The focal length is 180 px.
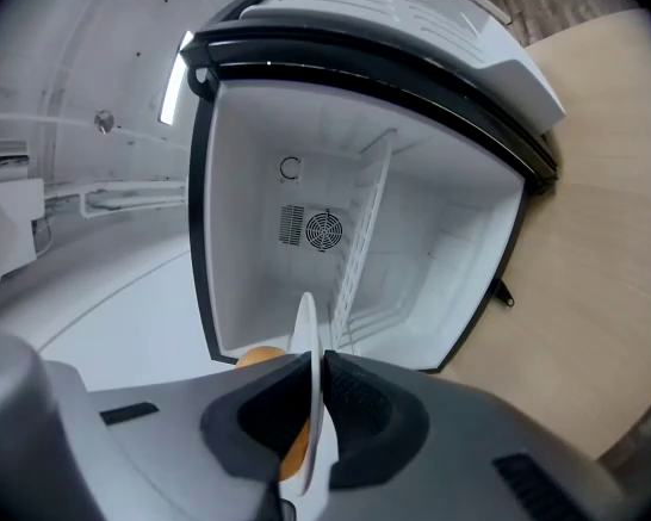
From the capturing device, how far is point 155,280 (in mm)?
837

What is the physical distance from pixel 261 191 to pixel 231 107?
0.598 ft

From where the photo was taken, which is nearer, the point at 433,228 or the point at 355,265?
the point at 355,265

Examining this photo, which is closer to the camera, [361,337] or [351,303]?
[351,303]

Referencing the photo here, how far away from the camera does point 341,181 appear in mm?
343

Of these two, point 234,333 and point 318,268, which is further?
point 318,268

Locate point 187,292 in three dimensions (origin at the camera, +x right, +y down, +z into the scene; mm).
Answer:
(-751, 175, 831)

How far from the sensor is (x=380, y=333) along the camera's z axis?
0.353 metres

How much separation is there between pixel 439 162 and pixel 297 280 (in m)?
0.363

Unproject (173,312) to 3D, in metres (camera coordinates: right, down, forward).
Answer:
(-0.696, 0.239, 0.659)

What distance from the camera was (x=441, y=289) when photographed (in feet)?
1.054

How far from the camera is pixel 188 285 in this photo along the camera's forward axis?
0.894 metres

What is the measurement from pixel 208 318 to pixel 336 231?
0.282 m

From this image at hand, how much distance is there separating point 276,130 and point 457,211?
13.68 inches

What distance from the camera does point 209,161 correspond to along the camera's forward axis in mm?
149

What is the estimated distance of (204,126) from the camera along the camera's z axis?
135 mm

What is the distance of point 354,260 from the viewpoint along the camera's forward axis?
27.1 centimetres
